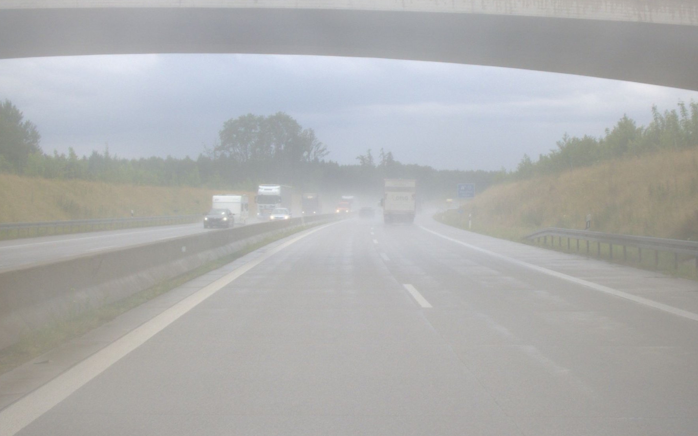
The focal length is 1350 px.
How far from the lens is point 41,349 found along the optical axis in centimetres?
1355

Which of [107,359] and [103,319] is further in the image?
[103,319]

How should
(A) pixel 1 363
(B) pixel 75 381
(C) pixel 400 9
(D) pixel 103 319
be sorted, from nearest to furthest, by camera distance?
(B) pixel 75 381 < (A) pixel 1 363 < (D) pixel 103 319 < (C) pixel 400 9

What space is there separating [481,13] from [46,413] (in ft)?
92.0

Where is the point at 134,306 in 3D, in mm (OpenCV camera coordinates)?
(-3118, 1280, 19596)

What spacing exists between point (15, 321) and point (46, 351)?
17.4 inches

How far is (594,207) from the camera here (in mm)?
44808

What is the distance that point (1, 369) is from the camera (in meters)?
12.4

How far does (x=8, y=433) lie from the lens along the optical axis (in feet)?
29.0

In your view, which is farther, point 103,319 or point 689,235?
point 689,235

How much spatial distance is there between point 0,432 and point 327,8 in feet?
92.4

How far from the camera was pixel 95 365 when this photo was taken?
41.4 feet

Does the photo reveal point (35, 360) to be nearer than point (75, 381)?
No

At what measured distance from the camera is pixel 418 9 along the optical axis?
36150mm

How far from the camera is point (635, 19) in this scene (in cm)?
3627

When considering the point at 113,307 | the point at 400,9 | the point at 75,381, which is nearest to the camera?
the point at 75,381

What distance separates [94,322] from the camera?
52.1 ft

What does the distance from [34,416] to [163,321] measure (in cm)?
757

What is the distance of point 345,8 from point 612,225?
1343 cm

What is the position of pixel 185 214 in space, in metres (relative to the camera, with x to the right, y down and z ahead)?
(-3.67, -0.08, 30.15)

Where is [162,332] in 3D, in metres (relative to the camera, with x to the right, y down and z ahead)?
(-2.21, 1.35, 15.91)

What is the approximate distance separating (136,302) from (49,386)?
9438 millimetres

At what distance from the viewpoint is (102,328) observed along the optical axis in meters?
16.3
